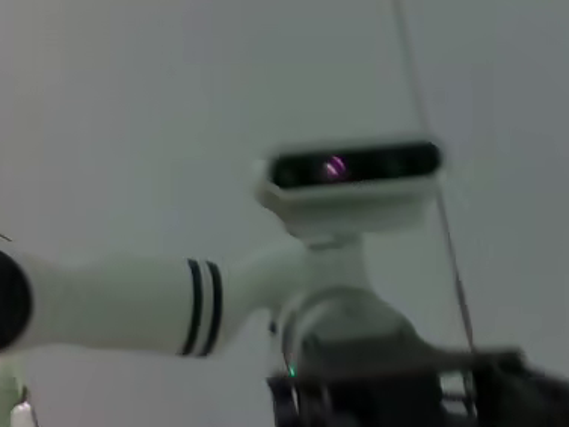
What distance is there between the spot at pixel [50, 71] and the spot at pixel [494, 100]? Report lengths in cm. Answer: Roughly 39.0 centimeters in a straight line.
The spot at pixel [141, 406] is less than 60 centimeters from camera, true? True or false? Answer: False.
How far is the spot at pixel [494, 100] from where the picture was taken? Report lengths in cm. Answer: The depth is 80.3 centimeters.
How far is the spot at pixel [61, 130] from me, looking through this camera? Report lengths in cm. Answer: 81.4 centimeters.
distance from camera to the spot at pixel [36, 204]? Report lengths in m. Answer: Somewhere near 0.819 meters.
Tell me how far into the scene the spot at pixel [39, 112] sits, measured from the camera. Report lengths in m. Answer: Close to 0.813 meters.
